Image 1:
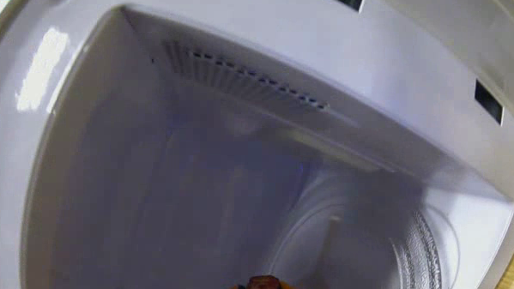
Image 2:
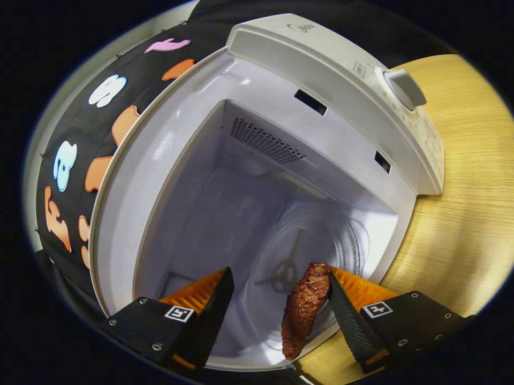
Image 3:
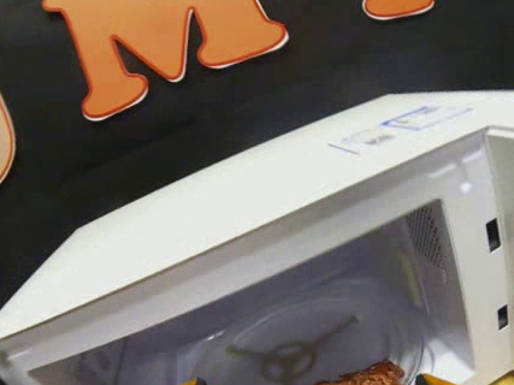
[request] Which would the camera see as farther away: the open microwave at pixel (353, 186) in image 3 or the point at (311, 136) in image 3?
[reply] My answer is the point at (311, 136) in image 3.
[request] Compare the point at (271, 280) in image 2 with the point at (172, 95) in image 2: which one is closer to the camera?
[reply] Closer: the point at (172, 95) in image 2
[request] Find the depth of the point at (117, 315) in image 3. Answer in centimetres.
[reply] 16.1 cm or so.
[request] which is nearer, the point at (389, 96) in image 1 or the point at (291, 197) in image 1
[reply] Going with the point at (389, 96) in image 1.
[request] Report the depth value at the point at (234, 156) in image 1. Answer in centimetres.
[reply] 26.5 cm.
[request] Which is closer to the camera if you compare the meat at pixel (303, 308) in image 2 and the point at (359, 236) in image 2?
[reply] It's the meat at pixel (303, 308) in image 2.
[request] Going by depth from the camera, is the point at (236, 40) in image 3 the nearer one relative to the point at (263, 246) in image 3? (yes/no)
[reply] no
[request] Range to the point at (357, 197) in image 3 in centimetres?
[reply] I'd estimate 17.3 cm.
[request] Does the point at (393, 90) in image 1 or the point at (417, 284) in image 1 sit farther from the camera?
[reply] The point at (417, 284) in image 1, by depth.
